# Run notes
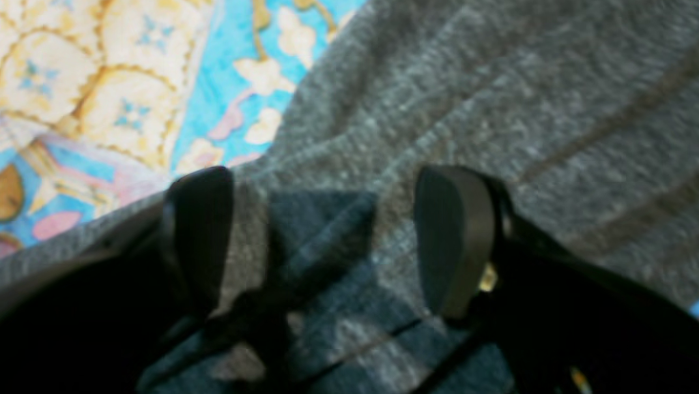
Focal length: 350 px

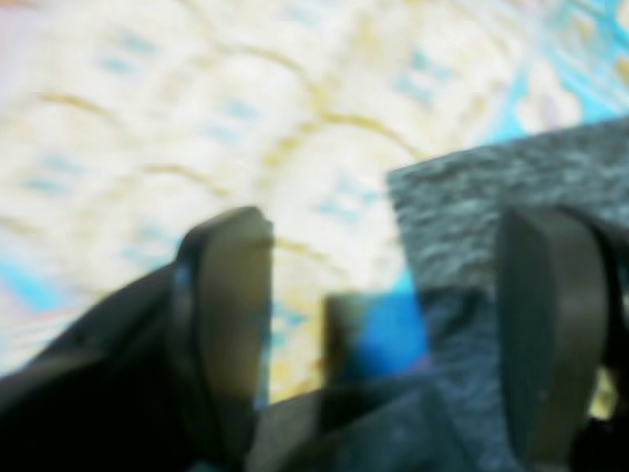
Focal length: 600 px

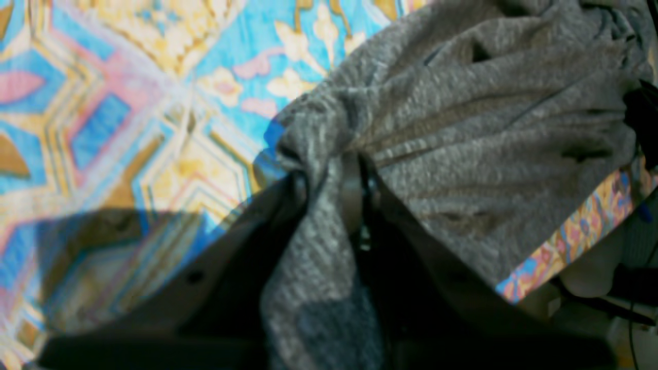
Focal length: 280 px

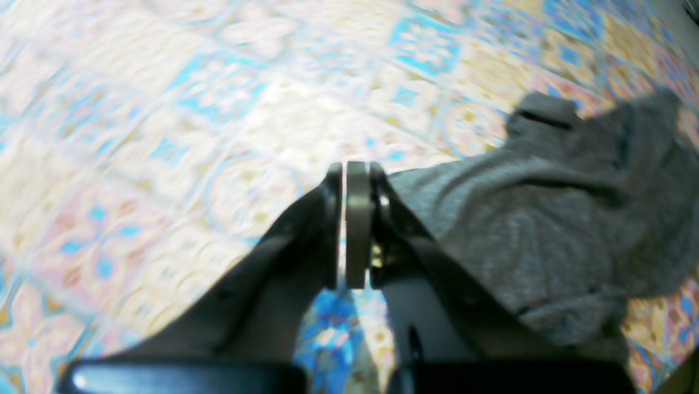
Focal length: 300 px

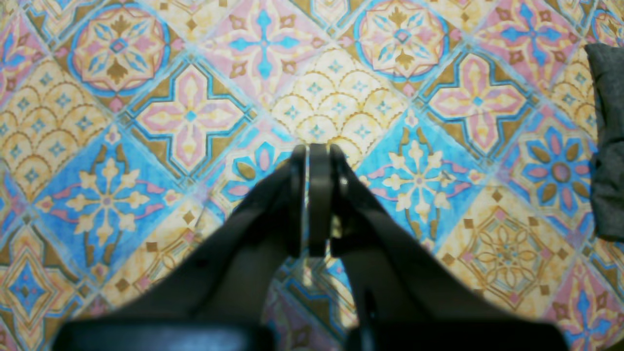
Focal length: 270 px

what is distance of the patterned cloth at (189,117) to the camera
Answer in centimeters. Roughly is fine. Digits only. 22
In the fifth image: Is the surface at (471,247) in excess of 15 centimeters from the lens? yes
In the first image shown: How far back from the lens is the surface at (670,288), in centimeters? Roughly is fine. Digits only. 13
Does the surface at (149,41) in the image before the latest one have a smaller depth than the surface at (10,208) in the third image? no
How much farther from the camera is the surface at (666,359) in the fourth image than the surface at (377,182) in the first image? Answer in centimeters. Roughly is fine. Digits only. 14
